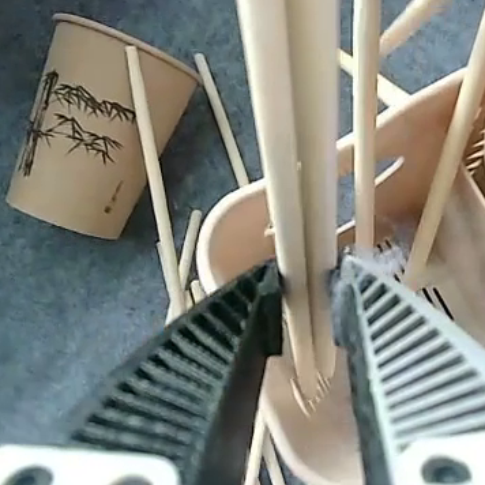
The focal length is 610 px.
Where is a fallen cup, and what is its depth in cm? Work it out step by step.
Location: (87, 128)
Edge pixels: (61, 228), (131, 37)
Apparent size = √((131 - 61)² + (228 - 37)²) = 203 px
Actual size ≈ 9.0 cm
Distance = focal length × actual size / apparent size = 610 × 9.0 / 203 = 27.0 cm
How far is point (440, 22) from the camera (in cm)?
32.9
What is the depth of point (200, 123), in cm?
32.9
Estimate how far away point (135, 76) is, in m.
0.267
